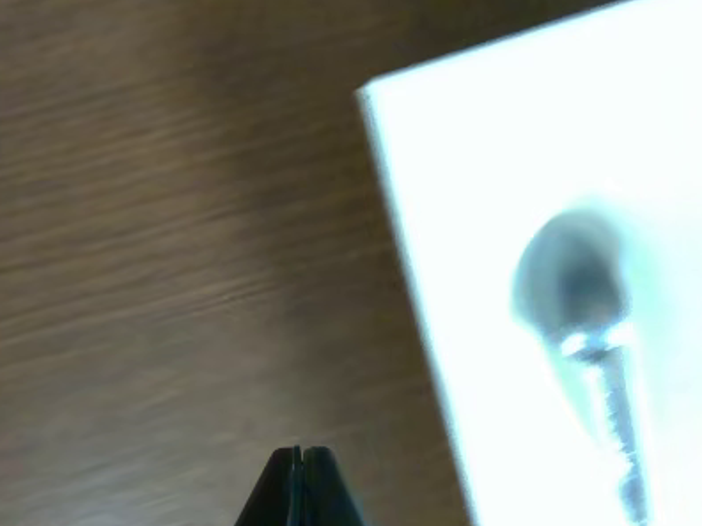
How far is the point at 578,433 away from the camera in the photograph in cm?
21.8

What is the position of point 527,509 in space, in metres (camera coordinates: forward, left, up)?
(0.222, -0.067, -0.094)

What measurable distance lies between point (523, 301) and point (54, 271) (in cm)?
15.4

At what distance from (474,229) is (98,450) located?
14.5cm

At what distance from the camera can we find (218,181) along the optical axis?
0.175m

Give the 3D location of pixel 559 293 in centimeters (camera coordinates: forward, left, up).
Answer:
(20.4, -7.1, -1.0)

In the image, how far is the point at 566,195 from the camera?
19.6cm

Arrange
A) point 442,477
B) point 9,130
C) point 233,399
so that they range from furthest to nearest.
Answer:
point 442,477
point 233,399
point 9,130

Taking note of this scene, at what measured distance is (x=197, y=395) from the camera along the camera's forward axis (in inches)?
7.36

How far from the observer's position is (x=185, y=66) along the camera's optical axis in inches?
6.55

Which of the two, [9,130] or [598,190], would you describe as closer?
[9,130]

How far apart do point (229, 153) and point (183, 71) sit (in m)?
0.027

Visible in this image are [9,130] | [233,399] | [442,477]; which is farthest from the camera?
[442,477]

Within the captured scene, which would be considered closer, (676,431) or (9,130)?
(9,130)

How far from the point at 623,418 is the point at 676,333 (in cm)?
3.7

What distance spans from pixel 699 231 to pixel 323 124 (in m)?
0.136

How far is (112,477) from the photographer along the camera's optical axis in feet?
0.614

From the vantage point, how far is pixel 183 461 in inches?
7.52

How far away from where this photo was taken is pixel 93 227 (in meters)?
0.170

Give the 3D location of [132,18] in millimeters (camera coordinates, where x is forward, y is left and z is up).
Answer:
(161, 63, 70)

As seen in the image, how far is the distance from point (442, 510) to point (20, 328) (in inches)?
6.32

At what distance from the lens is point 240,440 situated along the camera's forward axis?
0.193 metres

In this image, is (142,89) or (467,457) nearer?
(142,89)
